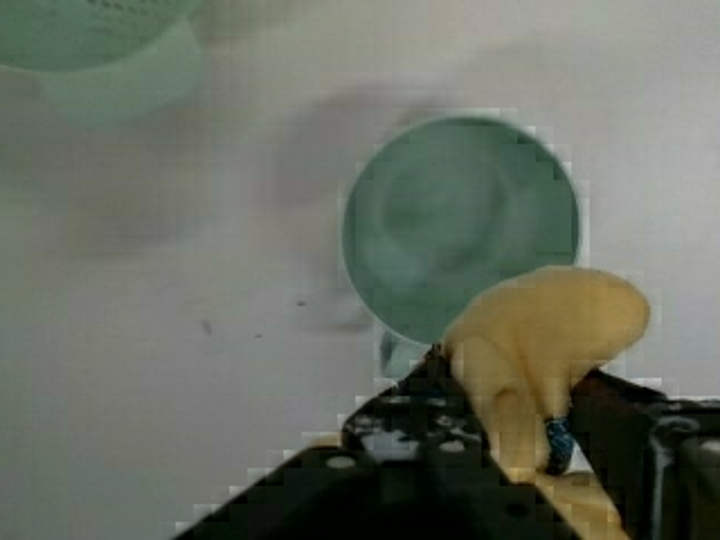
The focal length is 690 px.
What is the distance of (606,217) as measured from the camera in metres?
0.41

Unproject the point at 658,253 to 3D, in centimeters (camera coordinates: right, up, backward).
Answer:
(17.6, 1.0, -40.7)

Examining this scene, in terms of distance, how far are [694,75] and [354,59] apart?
0.21 m

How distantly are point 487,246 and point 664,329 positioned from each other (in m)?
0.11

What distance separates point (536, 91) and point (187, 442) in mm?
295

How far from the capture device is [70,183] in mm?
429

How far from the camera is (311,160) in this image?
42.7 centimetres

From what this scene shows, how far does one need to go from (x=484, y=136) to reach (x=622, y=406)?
0.28m

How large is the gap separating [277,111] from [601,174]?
7.97 inches

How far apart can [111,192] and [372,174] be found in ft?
0.53

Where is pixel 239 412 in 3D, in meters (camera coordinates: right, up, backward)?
(-0.068, -0.081, -0.396)

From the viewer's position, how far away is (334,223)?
419 millimetres

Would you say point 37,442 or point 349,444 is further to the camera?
point 37,442

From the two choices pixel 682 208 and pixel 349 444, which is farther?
pixel 682 208

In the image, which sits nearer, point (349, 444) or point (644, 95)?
point (349, 444)

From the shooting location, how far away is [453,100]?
430 millimetres

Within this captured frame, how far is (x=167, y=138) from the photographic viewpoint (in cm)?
43.2

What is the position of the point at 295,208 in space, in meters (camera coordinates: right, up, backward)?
(-0.039, 0.038, -0.422)

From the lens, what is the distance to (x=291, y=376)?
0.40 m

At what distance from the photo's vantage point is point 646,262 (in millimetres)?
406

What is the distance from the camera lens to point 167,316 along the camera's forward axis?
41.2cm
